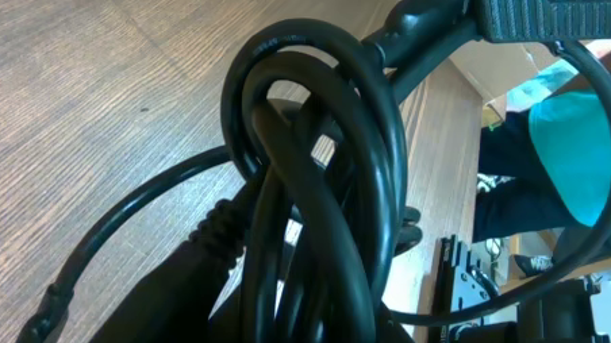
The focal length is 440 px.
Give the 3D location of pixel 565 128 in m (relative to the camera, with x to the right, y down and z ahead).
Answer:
(0.467, -0.076, 0.773)

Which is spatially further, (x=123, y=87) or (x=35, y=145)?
(x=123, y=87)

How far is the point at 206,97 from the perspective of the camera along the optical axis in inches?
15.69

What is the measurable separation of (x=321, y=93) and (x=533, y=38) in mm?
59

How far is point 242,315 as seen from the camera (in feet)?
0.253

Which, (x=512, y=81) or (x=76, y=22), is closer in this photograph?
(x=76, y=22)

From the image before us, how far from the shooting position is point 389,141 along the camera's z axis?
7.8cm

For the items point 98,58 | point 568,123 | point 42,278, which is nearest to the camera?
point 42,278

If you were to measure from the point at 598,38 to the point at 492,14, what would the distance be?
0.097 ft

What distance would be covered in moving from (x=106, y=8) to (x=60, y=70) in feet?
0.260

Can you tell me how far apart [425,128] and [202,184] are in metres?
0.387

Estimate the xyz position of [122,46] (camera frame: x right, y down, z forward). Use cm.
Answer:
(-15.3, -10.5, 36.2)

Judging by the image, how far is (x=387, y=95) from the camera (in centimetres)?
7.8

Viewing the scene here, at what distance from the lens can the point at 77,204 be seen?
0.294 meters

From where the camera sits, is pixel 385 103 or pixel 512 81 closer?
pixel 385 103

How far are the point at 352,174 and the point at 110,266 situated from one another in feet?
0.859

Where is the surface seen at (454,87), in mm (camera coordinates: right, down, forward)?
(264, -150, 766)

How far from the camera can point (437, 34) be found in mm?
98

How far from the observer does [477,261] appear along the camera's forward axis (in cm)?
54.5

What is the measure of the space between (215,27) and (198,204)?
195 millimetres

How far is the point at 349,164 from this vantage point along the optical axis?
79 millimetres

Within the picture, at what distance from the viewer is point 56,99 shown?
1.020 feet

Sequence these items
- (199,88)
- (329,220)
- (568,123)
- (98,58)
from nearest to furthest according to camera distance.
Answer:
(329,220) < (98,58) < (199,88) < (568,123)
